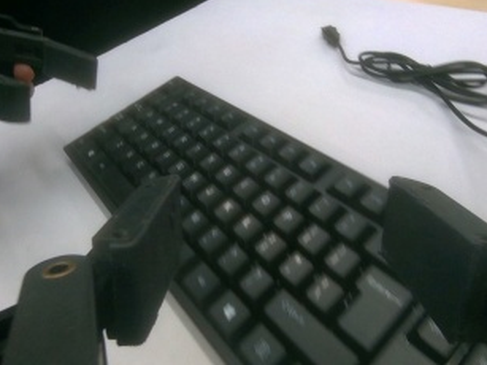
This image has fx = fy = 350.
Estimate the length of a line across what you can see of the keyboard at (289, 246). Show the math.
Real size ≈ 12.4 cm
Edge pixels: (194, 320), (373, 183)
Size in the image = √((373 - 194)² + (320 - 183)²) = 225 px
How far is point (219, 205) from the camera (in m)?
0.214
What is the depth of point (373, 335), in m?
0.146
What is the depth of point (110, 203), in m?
0.242
